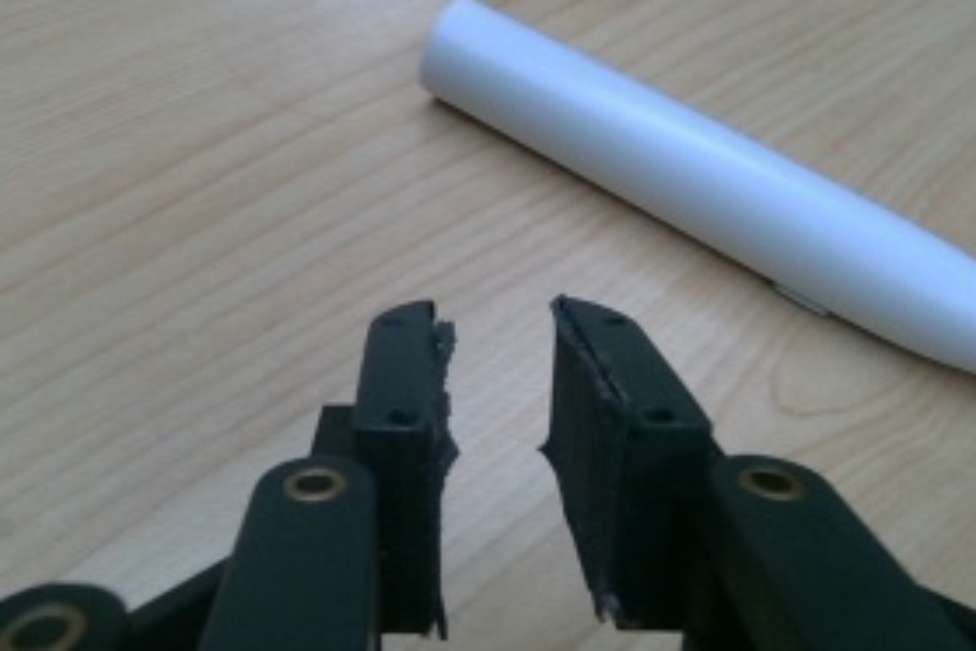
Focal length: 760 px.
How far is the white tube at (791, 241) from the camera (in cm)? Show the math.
Real size ≈ 2.4 cm
Endpoints: (772, 278), (824, 179)
Size in the image = √((824 − 772)² + (278 − 179)²) = 112 px
Distance from the camera = focal length × real size ÷ size in the image = 760 × 2.4 ÷ 112 = 16.3 cm
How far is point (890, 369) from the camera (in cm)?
16.7
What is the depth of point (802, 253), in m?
0.164
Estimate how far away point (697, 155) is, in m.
0.169
